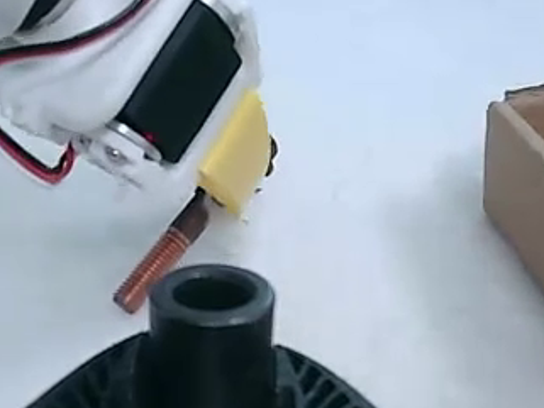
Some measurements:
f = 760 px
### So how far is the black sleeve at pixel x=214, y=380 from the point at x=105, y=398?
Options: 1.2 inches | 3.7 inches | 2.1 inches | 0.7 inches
0.7 inches

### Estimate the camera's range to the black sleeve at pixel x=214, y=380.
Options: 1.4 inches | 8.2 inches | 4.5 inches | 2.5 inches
4.5 inches

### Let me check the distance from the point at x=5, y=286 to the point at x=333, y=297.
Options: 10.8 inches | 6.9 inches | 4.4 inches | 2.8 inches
4.4 inches

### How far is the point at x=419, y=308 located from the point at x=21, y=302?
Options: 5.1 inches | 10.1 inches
5.1 inches

